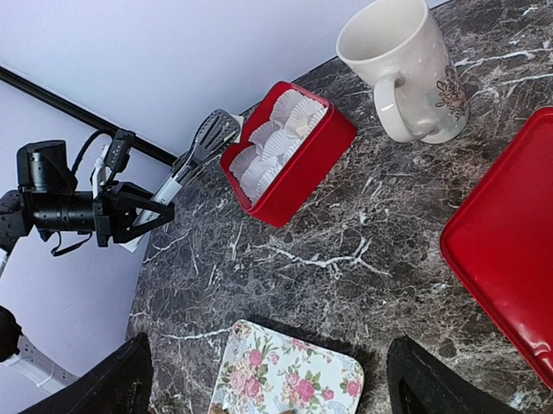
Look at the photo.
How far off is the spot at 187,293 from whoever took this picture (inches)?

roughly 21.4 in

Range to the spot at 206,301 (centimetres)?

roughly 48.9 cm

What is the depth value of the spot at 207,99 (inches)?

roughly 27.8 in

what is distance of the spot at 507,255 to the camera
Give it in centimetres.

roughly 18.5 cm

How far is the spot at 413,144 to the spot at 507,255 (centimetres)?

roughly 16.3 cm

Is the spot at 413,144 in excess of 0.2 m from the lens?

yes

